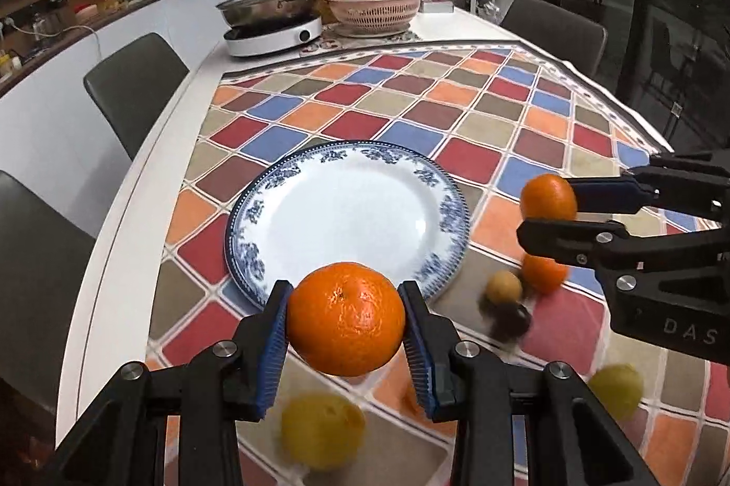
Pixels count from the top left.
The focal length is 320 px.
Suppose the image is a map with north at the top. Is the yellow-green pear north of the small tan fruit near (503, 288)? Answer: no
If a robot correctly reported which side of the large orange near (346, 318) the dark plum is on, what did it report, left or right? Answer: right
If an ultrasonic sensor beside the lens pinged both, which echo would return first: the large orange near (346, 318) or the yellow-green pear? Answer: the large orange
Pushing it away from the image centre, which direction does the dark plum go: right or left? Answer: right
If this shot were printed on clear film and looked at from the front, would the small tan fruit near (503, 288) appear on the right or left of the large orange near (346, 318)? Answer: right
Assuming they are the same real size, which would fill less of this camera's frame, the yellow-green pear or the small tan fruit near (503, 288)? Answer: the small tan fruit
